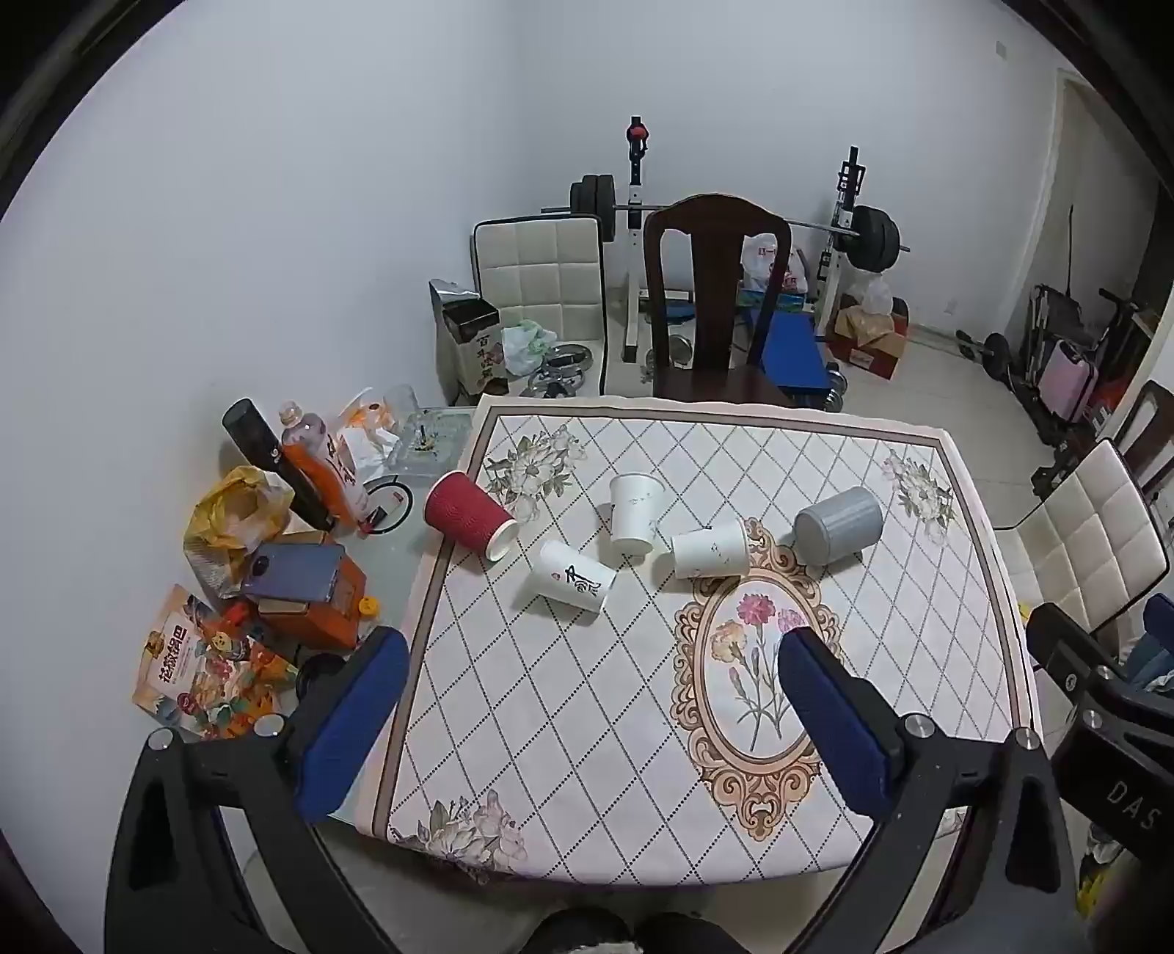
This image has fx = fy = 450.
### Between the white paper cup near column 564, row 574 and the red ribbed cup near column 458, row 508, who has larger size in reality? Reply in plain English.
The red ribbed cup wins.

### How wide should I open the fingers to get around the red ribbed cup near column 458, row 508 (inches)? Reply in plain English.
My estimate is 2.8 inches.

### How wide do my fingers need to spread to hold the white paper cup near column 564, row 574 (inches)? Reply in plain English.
I'd say 2.4 inches.

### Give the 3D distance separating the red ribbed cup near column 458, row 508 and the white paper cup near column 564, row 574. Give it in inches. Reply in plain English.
Roughly 6.4 inches.

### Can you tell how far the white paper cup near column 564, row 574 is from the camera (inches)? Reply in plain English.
I'd estimate 19.7 inches.

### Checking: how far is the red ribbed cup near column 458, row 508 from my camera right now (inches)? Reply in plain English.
About 21.7 inches from the camera.

